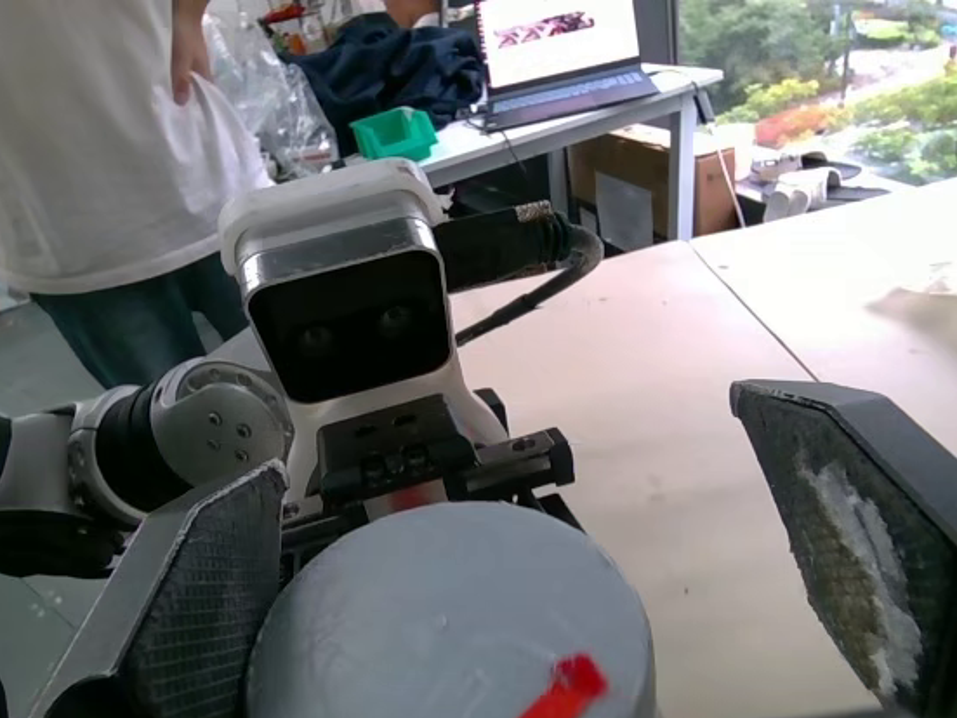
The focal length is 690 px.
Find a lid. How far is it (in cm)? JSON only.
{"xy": [448, 652], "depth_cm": 7.6}
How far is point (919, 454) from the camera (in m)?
0.068
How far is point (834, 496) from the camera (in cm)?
7.6
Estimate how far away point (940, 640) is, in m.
0.062
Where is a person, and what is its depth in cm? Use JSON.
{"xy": [92, 157], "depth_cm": 89.0}
